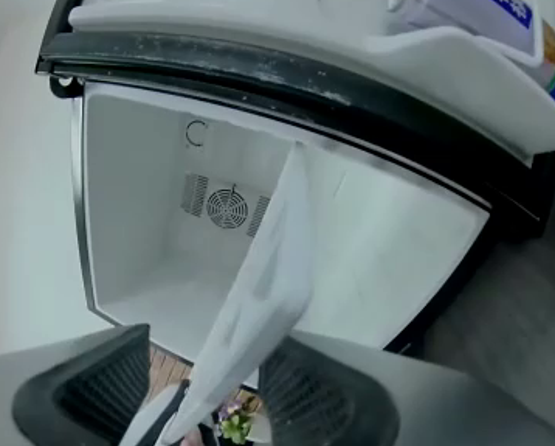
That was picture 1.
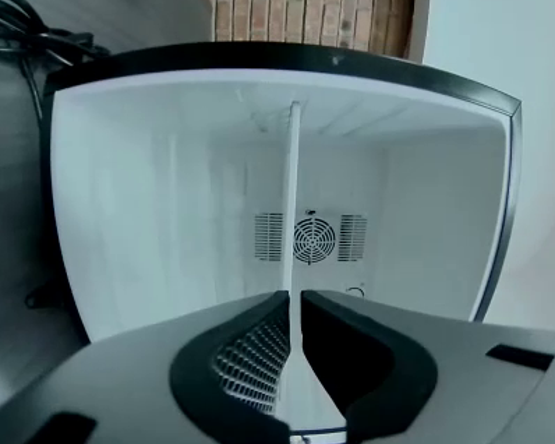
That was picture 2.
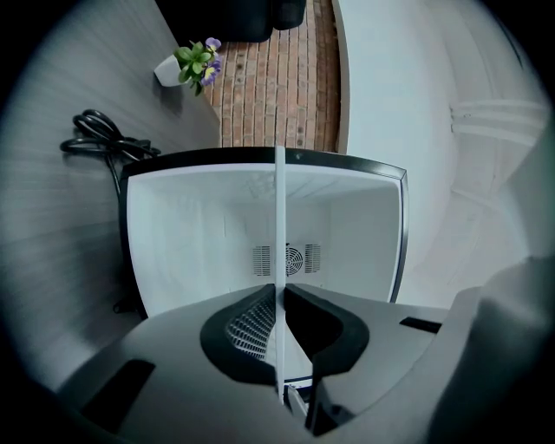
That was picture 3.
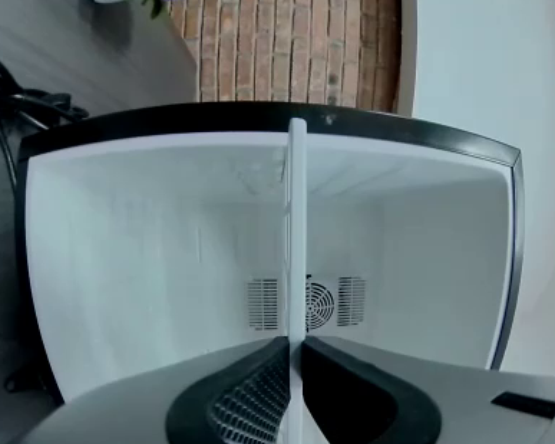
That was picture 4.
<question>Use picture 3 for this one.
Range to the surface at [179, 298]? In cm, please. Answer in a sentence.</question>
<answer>Its depth is about 19.7 cm.</answer>
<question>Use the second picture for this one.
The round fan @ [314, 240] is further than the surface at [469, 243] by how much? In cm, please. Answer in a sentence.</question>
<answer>I'd say 18.7 cm.</answer>
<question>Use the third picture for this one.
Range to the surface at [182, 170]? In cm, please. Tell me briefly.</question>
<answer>Approximately 12.8 cm.</answer>
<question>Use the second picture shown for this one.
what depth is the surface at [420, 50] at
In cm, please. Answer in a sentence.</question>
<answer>I'd estimate 41.8 cm.</answer>
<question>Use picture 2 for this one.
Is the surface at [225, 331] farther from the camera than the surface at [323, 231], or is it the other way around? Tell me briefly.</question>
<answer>Probably the surface at [323, 231].</answer>
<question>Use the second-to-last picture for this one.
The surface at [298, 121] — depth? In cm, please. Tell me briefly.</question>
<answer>Roughly 59.9 cm.</answer>
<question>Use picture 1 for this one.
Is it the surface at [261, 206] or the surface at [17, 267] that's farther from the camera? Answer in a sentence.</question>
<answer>It would be the surface at [17, 267].</answer>
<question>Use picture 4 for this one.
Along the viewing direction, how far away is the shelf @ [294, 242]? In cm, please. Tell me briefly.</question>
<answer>10.5 cm, roughly.</answer>
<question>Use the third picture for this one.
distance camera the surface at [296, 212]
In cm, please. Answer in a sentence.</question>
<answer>The depth is 35.3 cm.</answer>
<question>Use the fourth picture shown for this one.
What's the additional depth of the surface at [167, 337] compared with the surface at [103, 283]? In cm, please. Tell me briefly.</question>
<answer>Estimated 10.8 cm.</answer>
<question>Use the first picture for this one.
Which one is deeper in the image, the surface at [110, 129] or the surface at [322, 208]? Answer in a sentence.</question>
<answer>It would be the surface at [322, 208].</answer>
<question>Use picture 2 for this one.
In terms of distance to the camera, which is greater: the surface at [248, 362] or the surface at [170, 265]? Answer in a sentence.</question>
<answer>That would be the surface at [170, 265].</answer>
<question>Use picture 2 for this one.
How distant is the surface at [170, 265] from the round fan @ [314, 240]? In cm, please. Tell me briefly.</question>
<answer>Best guess: 25.6 cm.</answer>
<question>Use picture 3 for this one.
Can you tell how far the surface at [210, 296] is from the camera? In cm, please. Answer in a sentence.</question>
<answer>The surface at [210, 296] sits about 32.7 cm away.</answer>
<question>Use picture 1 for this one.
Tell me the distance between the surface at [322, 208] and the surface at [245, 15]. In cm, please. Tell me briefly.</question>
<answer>Best guess: 33.7 cm.</answer>
